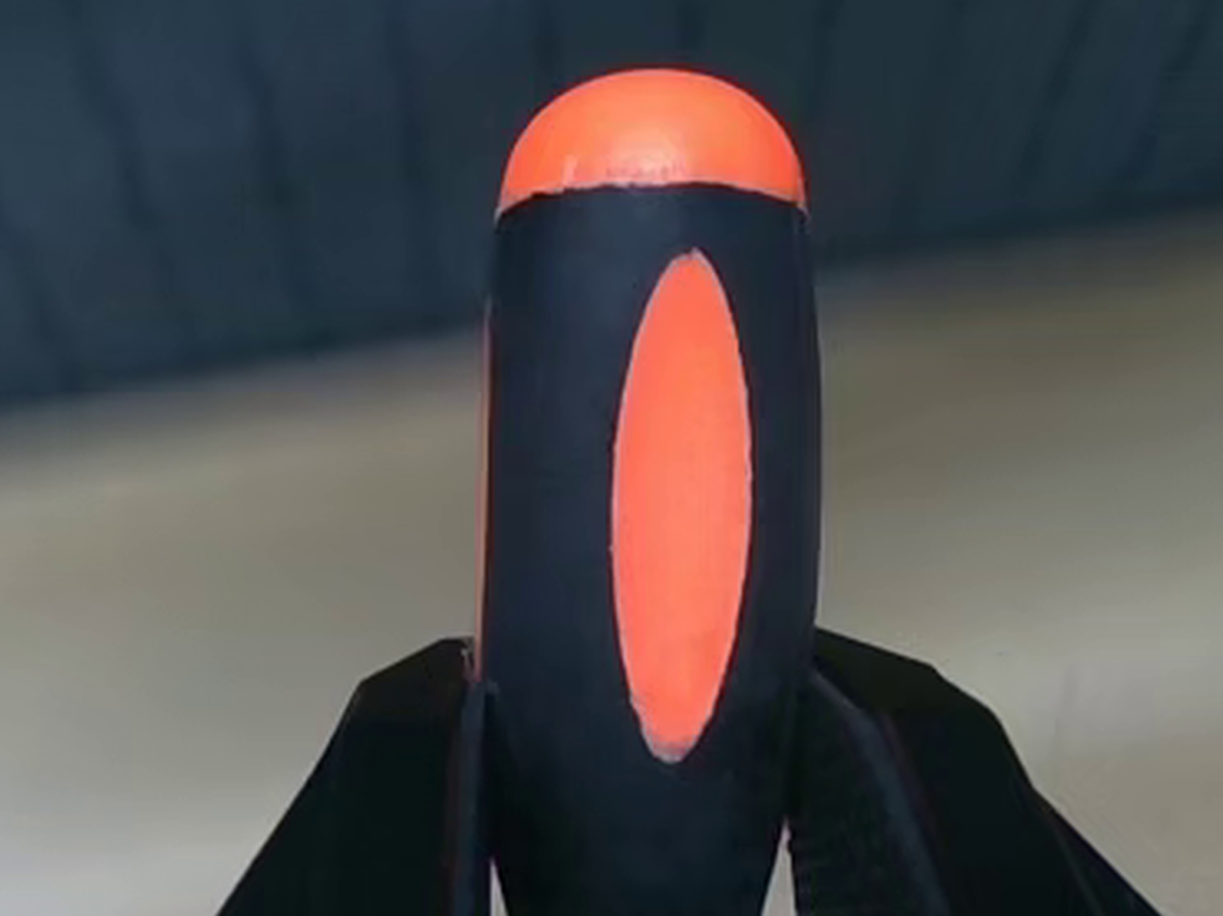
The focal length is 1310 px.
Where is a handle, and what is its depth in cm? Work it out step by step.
Pixel: (651, 654)
Endpoints: (493, 695), (793, 702)
Apparent span = √((793 − 493)² + (702 − 695)²) = 300 px
Actual span ≈ 2.0 cm
Distance from the camera = focal length × actual span ÷ apparent span = 1310 × 2.0 ÷ 300 = 8.7 cm
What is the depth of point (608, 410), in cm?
8.6
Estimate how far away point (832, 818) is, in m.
0.084
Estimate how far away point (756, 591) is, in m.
0.086
